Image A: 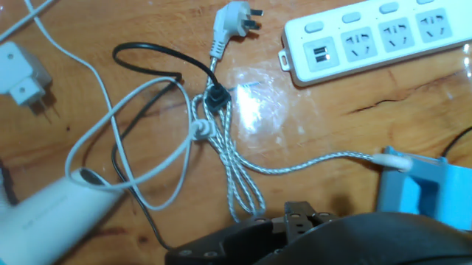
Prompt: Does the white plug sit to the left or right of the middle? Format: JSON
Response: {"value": "left"}

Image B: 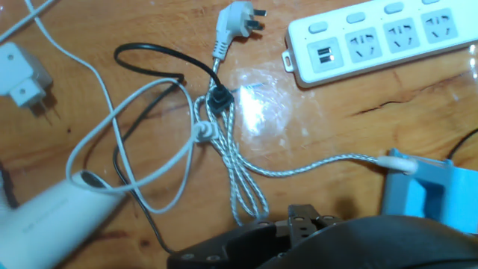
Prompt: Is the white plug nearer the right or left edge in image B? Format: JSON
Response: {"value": "left"}

